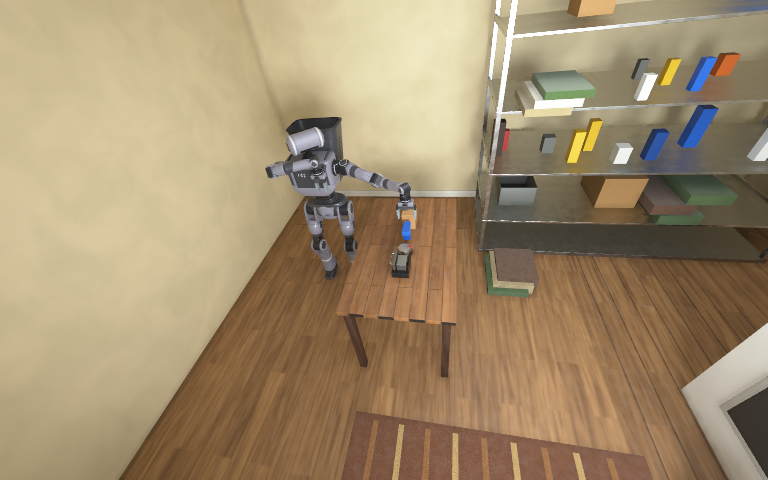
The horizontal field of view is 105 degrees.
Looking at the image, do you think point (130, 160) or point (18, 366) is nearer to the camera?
point (18, 366)

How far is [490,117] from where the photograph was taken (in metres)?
3.114

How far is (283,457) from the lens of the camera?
1.888 metres

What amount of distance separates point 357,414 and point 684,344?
2.363m

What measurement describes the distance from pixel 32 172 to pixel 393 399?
236.4cm

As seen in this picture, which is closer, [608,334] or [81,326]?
[81,326]

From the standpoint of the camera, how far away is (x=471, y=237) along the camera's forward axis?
3.210m

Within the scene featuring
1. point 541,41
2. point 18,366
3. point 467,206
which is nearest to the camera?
point 18,366

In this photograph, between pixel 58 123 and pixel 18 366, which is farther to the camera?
pixel 58 123

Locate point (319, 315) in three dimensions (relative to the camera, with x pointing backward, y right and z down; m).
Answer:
(-2.670, -0.576, 0.674)

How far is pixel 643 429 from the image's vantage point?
1790 millimetres

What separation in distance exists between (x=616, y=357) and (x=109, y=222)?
135.33 inches

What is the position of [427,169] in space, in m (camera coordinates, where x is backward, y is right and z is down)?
(-3.637, 0.529, -0.857)

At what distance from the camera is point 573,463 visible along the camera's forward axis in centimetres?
170.2

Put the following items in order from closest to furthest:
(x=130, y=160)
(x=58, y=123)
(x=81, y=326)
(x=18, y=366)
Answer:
(x=18, y=366)
(x=58, y=123)
(x=81, y=326)
(x=130, y=160)

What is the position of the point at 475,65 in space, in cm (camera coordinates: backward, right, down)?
(-282.9, 86.5, -165.0)

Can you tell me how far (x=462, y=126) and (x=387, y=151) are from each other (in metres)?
0.892

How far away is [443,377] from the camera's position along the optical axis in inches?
84.51

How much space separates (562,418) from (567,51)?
292.6 centimetres

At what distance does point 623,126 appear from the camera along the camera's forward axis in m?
2.953

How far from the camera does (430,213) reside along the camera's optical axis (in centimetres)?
238.9

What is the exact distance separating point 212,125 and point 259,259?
1385 millimetres

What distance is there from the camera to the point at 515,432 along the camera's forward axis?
6.070 feet
